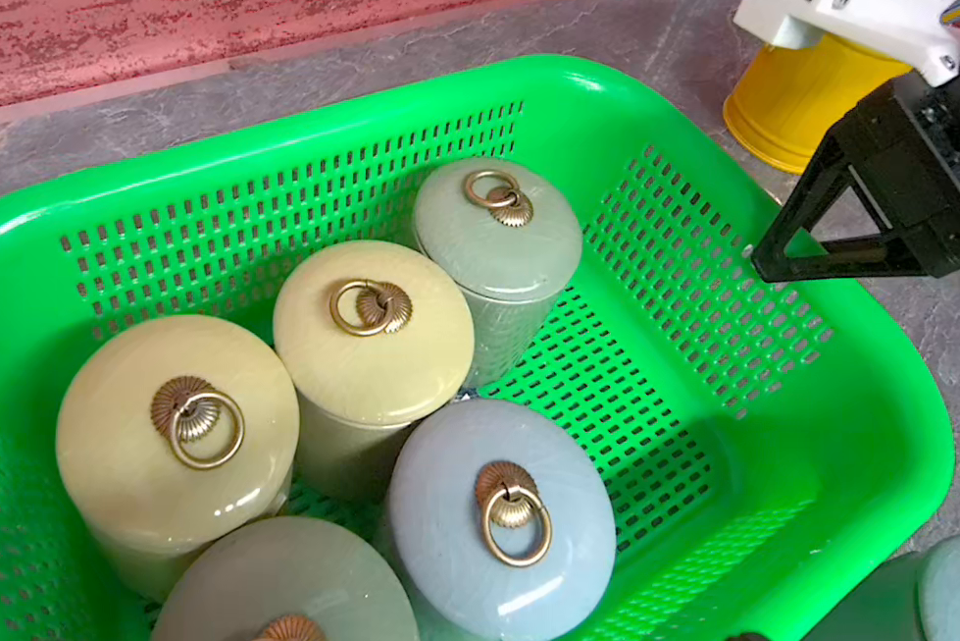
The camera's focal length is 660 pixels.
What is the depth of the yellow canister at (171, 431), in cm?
22.4
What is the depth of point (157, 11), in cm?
45.5
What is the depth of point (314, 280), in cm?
26.9
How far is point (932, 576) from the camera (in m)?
0.244
